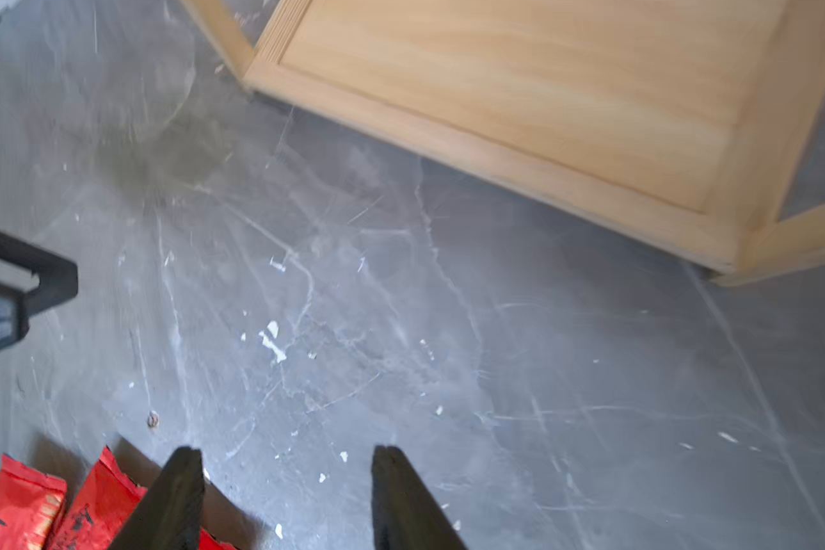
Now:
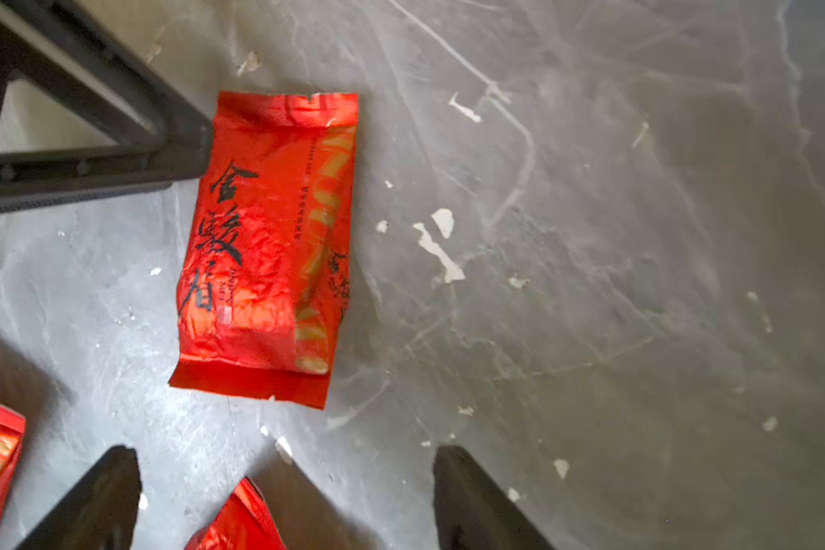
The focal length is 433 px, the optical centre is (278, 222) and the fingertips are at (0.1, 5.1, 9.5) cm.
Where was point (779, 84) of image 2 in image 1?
[421, 227]
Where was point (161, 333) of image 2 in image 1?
[136, 420]
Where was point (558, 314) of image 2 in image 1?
[333, 369]
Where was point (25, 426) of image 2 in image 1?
[66, 487]
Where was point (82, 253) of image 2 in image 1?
[92, 381]
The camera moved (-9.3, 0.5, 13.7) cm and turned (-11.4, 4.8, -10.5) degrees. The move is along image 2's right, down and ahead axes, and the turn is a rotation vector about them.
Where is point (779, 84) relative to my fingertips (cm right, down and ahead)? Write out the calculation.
Same point in image 1: (421, 227)
Lens distortion: small
Corrected for the turn = (421, 227) rotated by (11.4, -4.8, 10.5) degrees = (388, 164)
Shift in x = 388 - 779 = -391 px
Pixels from centre = 388 - 278 = 110 px
Depth = (focal length * move right - pixels from centre * move ahead) / shift = (433 * (-9.3) - 110 * 13.7) / (-391) = (-4026.9 - 1507) / (-391) = -5533.9 / (-391) = 14.2 cm
Right of the camera ~ 16.5 cm
Down from the camera ~ -4.3 cm
Offset = (right, down, depth) - fingertips = (16.5, -4.3, 14.2) - (0.1, 5.1, 9.5) = (16.4, -9.4, 4.7) cm
Between the fingers? no
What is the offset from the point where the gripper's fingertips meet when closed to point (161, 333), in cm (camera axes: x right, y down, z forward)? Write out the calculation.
Same point in image 1: (136, 420)
Lens distortion: small
Corrected for the turn = (136, 420) rotated by (11.4, -4.8, 10.5) degrees = (79, 298)
Shift in x = 79 - 161 = -82 px
Pixels from centre = 79 - 278 = -199 px
Depth = (focal length * move right - pixels from centre * move ahead) / shift = (433 * (-9.3) - (-199) * 13.7) / (-82) = (-4026.9 - (-2726.3)) / (-82) = -1300.6 / (-82) = 15.9 cm
Right of the camera ~ -4.3 cm
Down from the camera ~ 3.8 cm
Offset = (right, down, depth) - fingertips = (-4.3, 3.8, 15.9) - (0.1, 5.1, 9.5) = (-4.4, -1.3, 6.4) cm
Between the fingers? no
